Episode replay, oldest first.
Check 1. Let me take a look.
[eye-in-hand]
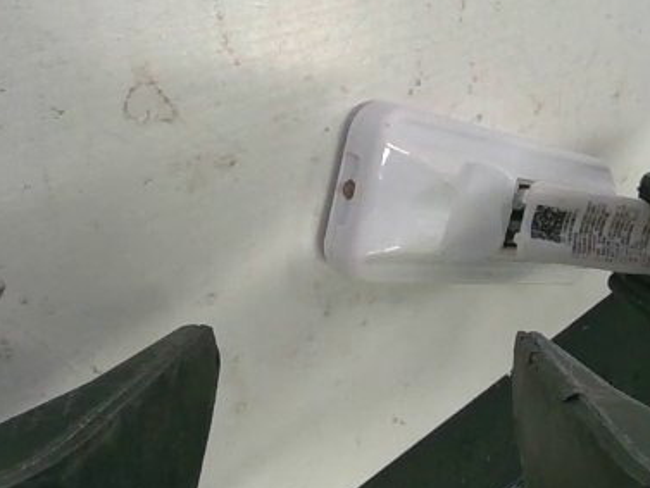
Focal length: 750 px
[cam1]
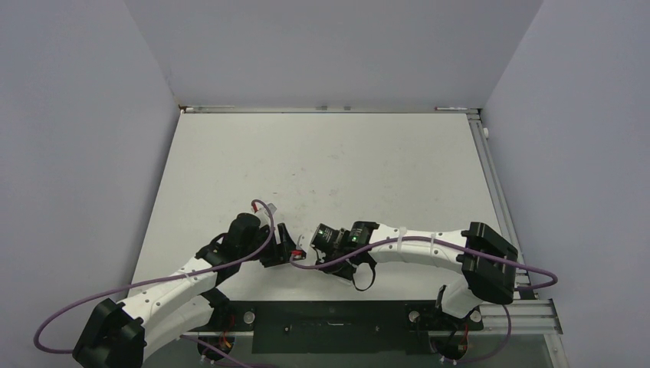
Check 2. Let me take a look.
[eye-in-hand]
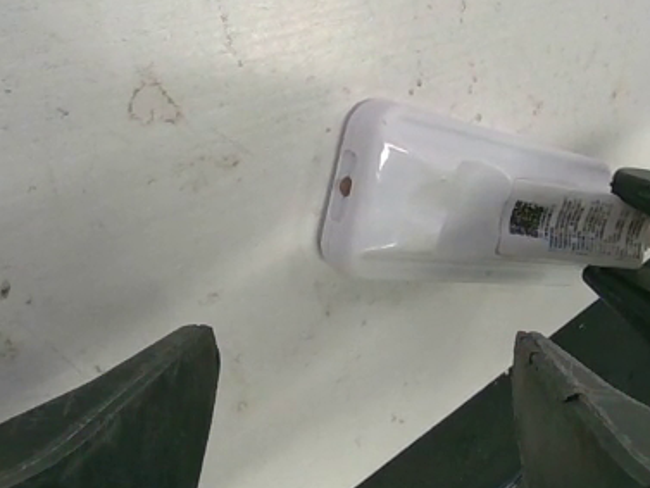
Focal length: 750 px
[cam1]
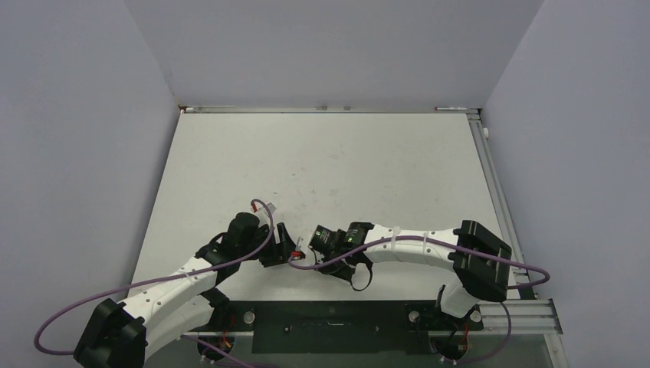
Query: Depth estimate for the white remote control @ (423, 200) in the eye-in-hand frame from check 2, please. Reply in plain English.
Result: It's about 203 mm away.
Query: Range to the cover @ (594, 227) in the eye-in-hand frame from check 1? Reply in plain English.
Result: Around 225 mm.
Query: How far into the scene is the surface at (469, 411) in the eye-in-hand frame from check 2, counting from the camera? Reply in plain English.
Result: About 289 mm.
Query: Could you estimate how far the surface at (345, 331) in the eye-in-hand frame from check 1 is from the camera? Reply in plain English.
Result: Depth: 225 mm.
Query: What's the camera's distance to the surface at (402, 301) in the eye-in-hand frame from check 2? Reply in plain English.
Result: 241 mm from the camera.
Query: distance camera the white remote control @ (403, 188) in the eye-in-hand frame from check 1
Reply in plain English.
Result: It's about 199 mm away.
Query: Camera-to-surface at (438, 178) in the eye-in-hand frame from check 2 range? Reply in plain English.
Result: The camera is 205 mm from the surface at (438, 178) in the eye-in-hand frame from check 2.
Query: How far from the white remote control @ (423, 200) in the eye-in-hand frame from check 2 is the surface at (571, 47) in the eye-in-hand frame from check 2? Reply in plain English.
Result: About 105 mm, straight-line.
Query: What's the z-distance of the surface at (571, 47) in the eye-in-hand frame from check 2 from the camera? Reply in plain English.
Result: 264 mm.
